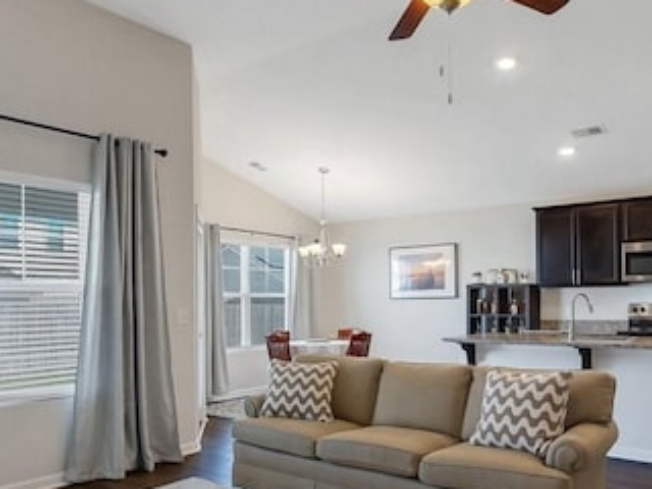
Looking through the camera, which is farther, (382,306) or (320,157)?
(382,306)

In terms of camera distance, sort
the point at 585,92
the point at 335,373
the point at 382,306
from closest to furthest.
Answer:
the point at 335,373, the point at 585,92, the point at 382,306

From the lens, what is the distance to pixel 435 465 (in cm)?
319

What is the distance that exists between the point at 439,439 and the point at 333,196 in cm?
564

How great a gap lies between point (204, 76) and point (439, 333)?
4.83 metres

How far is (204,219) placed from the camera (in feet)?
26.4

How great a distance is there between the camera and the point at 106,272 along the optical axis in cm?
453

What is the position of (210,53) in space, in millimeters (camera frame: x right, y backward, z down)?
(-991, -5524, -1598)

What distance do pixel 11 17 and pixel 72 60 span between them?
0.46 metres

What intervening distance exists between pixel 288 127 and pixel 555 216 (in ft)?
11.1

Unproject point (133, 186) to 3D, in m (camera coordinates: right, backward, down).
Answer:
(-1.47, -4.79, -0.43)

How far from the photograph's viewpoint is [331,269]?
10.0 metres

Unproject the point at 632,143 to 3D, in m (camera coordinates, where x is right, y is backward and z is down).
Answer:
(2.99, -6.43, -0.96)

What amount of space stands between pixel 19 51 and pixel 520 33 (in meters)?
3.59

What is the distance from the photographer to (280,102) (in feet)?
21.0

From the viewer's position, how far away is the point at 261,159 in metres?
7.94

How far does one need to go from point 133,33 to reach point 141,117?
2.04ft

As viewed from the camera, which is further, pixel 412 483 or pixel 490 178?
pixel 490 178

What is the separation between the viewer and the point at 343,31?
5.16 m

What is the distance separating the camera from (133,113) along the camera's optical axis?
496 centimetres

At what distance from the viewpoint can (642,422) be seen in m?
4.90

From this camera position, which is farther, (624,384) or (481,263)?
(481,263)

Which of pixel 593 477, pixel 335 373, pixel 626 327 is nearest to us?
pixel 593 477
